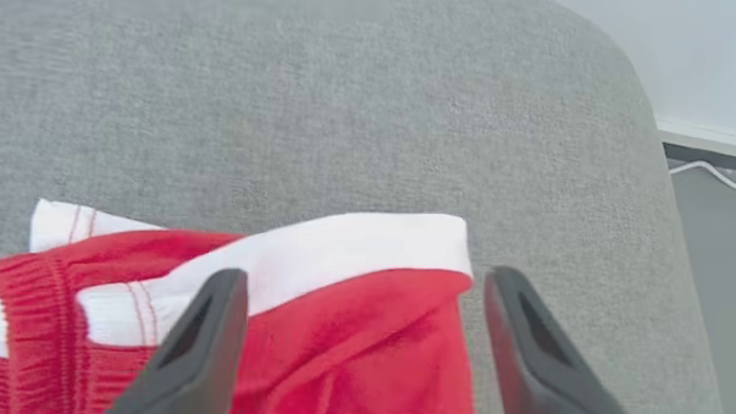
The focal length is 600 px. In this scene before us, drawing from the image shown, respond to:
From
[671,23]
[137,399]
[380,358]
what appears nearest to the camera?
[137,399]

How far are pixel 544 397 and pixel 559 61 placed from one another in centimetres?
28.9

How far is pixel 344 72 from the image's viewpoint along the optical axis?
0.906ft

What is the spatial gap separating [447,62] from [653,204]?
0.13 meters

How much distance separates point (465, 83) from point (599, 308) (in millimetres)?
125

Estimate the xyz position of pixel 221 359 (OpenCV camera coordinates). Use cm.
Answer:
(-2.2, 2.3, 8.9)

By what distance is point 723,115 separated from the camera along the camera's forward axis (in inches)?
25.02

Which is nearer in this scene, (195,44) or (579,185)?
(195,44)

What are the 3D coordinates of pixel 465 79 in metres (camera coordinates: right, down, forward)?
(0.048, -0.063, 0.300)

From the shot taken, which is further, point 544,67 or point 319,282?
point 544,67

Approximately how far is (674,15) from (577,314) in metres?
0.36

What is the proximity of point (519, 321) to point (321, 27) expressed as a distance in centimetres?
22.5

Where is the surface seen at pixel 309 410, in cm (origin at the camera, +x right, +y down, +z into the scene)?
(-1.7, 5.9, 17.3)

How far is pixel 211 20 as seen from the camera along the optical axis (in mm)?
267

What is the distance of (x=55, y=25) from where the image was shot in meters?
0.24

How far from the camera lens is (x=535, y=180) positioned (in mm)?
287

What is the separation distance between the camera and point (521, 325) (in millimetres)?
89

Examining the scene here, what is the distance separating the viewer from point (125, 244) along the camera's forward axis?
19.0 centimetres

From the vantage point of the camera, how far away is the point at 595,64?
345mm

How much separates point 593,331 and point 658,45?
38.2cm

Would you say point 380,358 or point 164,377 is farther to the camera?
point 380,358

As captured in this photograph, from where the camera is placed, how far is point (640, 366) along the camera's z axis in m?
0.27

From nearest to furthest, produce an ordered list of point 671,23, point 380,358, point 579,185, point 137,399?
point 137,399 < point 380,358 < point 579,185 < point 671,23
